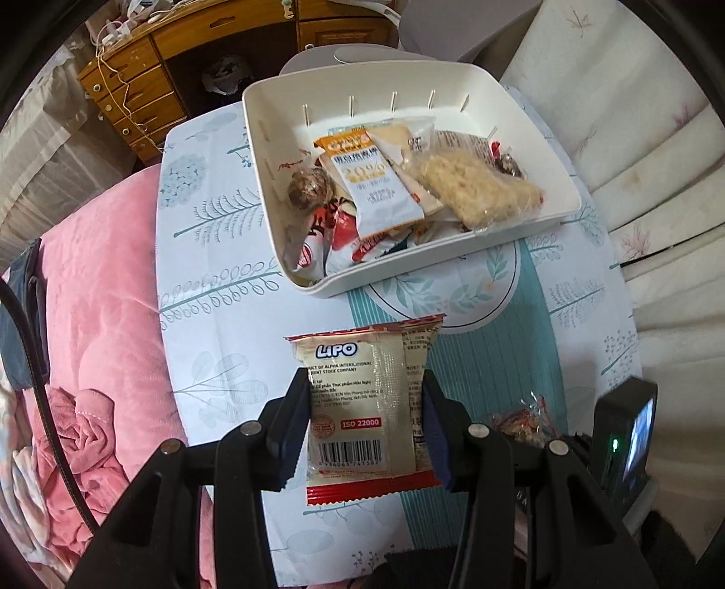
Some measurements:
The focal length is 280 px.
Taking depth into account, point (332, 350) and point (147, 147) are 1410mm apart.
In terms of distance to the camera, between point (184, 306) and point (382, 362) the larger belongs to point (184, 306).
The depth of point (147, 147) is 828mm.
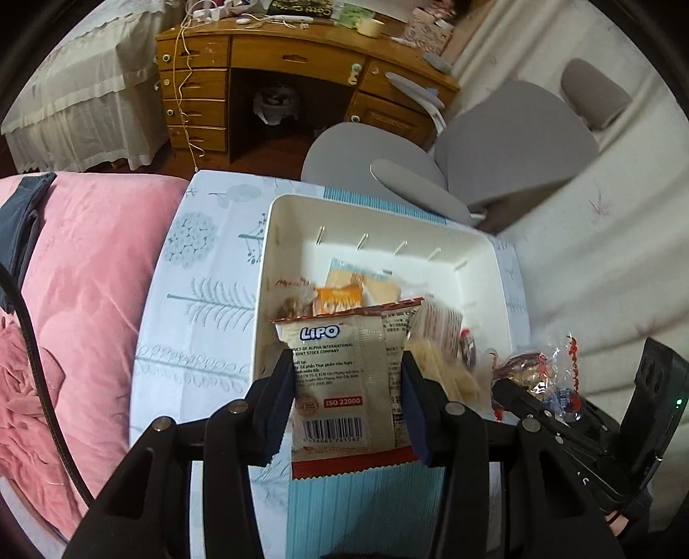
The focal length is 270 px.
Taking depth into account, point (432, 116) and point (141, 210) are 932mm apart.
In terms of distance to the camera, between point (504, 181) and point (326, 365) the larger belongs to point (504, 181).
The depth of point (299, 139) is 1319mm.
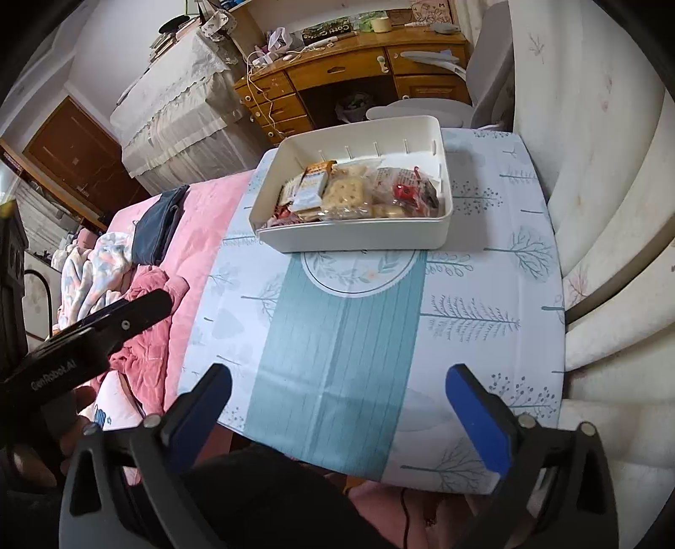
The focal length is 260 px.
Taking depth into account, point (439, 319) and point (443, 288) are 46mm apart.
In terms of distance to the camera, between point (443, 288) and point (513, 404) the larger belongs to point (443, 288).
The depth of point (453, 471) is 248mm.
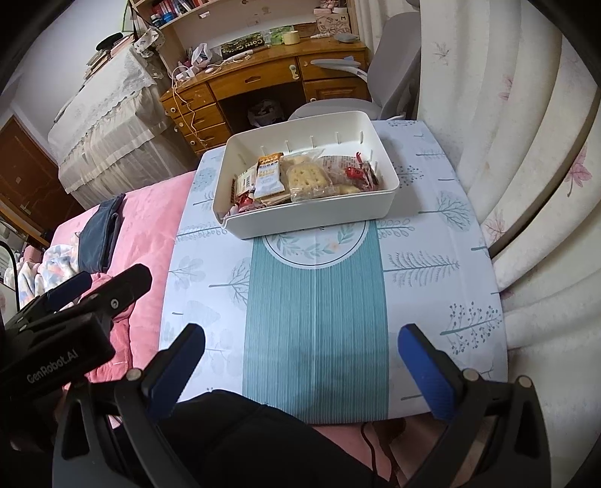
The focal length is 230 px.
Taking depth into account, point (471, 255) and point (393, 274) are 163mm apart.
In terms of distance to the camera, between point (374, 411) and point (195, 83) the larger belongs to point (195, 83).
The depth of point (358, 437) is 265mm.
